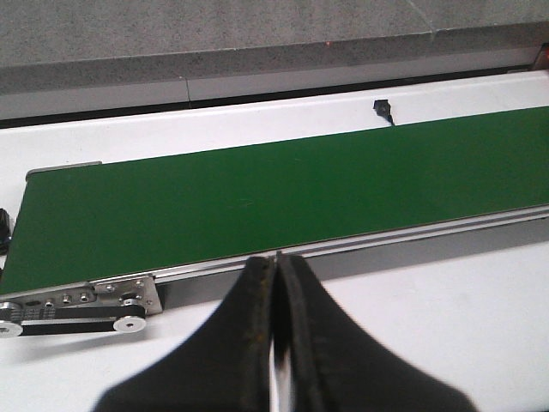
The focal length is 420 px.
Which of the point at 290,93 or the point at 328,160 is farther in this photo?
the point at 290,93

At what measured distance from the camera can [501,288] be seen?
441 mm

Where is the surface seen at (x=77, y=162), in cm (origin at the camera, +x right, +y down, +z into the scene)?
(-26.2, -3.3, 56.2)

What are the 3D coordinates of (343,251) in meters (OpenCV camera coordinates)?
(0.067, 0.062, 0.411)

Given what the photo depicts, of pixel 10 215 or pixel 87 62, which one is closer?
pixel 10 215

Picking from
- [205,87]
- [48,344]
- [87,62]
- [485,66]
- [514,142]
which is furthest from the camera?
[485,66]

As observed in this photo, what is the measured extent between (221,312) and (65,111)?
0.624 meters

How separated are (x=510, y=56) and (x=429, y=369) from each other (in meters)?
0.555

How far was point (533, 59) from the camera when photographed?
721mm

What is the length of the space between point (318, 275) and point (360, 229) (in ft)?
0.264

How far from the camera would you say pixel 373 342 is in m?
0.074

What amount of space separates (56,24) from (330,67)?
0.411 m

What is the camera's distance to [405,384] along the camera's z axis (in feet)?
0.200

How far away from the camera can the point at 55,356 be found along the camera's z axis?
38.8cm

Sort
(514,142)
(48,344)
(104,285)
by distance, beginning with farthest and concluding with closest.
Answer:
(514,142) > (48,344) > (104,285)

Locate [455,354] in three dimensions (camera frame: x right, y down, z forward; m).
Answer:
(0.167, 0.155, 0.395)

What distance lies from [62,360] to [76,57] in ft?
1.239

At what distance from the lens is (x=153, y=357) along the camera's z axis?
1.278 ft

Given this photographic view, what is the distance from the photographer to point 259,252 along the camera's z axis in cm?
38.9

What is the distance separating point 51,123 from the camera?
2.034 feet

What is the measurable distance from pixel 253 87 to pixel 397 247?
12.88 inches

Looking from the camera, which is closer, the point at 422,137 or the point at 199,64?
the point at 422,137

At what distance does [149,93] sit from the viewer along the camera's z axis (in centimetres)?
62.1
